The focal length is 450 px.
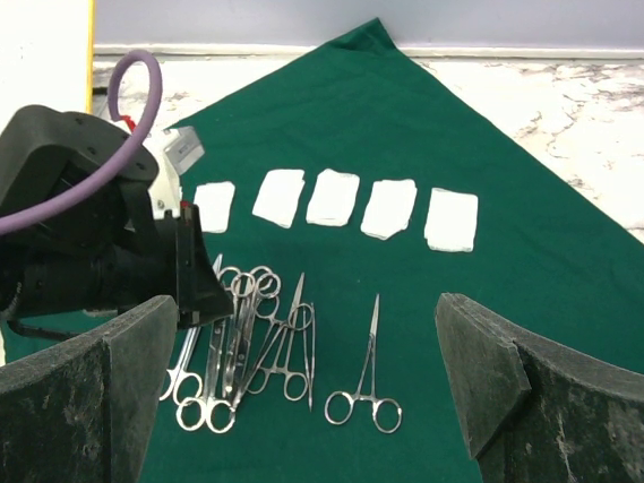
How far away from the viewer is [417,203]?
0.479m

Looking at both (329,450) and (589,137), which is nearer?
(329,450)

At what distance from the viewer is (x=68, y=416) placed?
0.277 feet

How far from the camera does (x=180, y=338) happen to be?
0.446m

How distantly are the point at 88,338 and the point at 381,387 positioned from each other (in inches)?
12.77

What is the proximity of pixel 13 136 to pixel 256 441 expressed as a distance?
29.6 centimetres

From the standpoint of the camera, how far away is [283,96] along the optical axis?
596mm

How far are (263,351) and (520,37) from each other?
1.669ft

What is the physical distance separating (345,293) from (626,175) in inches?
12.51

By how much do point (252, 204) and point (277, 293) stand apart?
12.0cm

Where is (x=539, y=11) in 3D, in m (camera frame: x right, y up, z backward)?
(0.267, 0.282, -0.544)

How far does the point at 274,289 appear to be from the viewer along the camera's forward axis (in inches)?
17.95

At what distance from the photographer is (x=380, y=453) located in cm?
36.2

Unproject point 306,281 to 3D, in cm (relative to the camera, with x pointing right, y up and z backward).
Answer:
(-1.6, -4.0, -45.5)

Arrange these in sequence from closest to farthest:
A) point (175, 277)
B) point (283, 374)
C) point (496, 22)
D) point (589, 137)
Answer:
point (175, 277) < point (283, 374) < point (589, 137) < point (496, 22)

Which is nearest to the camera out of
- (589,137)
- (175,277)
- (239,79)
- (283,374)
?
(175,277)

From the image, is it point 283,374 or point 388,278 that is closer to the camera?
point 283,374

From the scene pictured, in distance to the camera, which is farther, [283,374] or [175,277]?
[283,374]

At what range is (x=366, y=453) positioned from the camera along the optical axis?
0.364 meters

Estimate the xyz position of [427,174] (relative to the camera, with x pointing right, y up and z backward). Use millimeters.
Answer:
(117, 74, -497)

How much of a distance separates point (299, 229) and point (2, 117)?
448mm

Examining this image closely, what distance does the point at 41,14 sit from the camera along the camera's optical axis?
22.92 inches

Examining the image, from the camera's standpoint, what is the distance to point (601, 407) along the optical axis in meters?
0.063
